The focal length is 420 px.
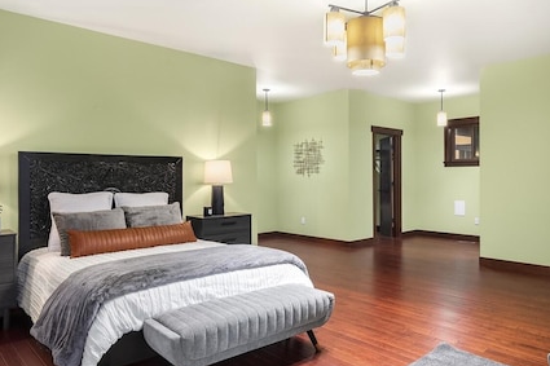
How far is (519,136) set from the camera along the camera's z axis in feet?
16.9

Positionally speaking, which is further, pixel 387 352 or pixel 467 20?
pixel 467 20

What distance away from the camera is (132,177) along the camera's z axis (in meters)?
4.52

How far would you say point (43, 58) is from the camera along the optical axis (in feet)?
13.3

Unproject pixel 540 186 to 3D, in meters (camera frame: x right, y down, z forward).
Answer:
(3.27, 0.05, 4.94)

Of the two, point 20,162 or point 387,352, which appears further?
point 20,162

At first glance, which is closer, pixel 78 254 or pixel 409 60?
pixel 78 254

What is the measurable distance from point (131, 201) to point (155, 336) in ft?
6.90

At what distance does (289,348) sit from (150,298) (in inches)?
42.3

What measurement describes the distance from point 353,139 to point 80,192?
4.32 metres

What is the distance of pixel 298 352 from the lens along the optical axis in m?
2.95

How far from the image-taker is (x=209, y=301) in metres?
2.74

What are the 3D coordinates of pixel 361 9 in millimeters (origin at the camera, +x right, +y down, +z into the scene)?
(738, -1465, 3495)

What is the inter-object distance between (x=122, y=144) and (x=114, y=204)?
2.36 feet

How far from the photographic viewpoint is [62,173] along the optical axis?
413 centimetres

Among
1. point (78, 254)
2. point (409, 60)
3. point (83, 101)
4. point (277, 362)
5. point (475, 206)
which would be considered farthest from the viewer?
point (475, 206)

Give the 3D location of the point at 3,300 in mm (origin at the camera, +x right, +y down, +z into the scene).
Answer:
(-2137, 931, 3540)

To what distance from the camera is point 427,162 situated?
26.1 feet

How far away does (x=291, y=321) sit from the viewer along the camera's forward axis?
2674 millimetres

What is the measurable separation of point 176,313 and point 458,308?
8.45 feet

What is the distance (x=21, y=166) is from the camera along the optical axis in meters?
3.92

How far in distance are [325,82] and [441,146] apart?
9.32ft

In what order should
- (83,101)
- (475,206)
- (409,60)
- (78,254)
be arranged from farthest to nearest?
(475,206) → (409,60) → (83,101) → (78,254)
